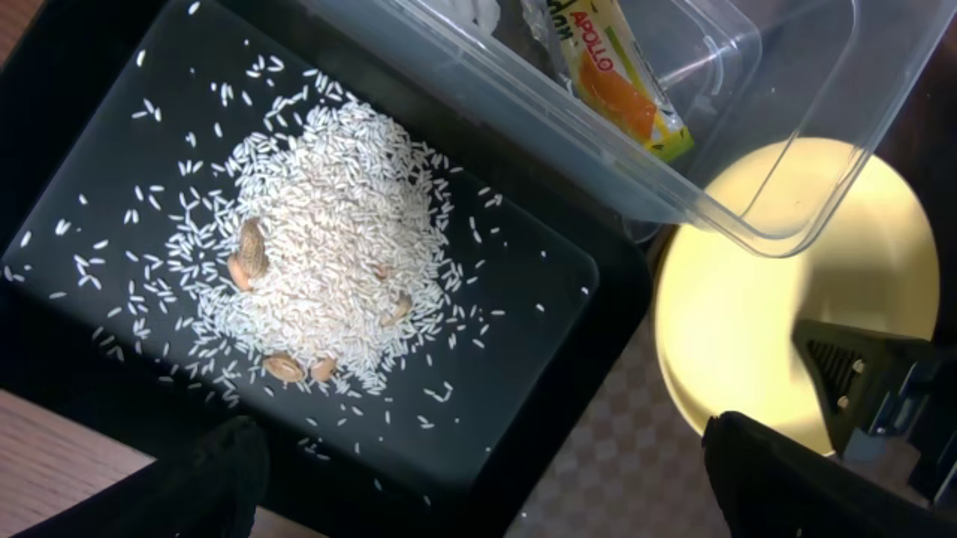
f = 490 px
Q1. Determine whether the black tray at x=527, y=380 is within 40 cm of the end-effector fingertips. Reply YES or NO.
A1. YES.

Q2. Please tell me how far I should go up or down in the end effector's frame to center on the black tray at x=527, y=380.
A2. 10.0 cm down.

